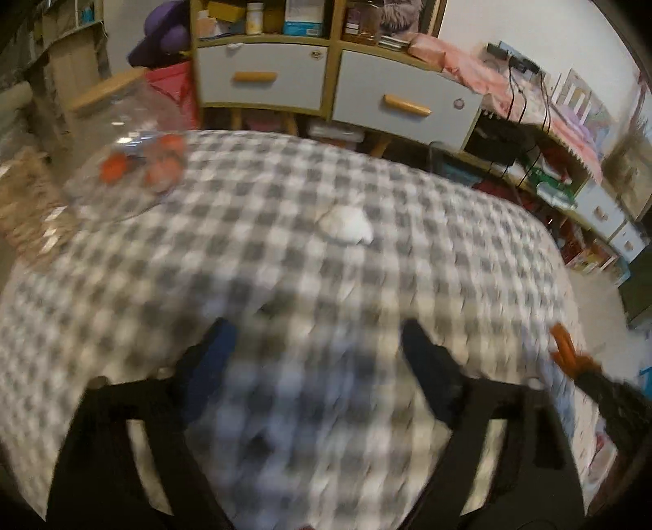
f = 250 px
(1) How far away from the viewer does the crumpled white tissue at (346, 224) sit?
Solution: Somewhere near 19 centimeters.
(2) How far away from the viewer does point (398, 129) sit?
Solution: Somewhere near 56 centimeters.
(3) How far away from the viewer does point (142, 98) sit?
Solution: Somewhere near 15 centimeters.
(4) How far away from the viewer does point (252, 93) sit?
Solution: Somewhere near 56 centimeters.
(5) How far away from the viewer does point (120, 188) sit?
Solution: Somewhere near 20 centimeters.
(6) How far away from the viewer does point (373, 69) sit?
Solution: Somewhere near 45 centimeters.
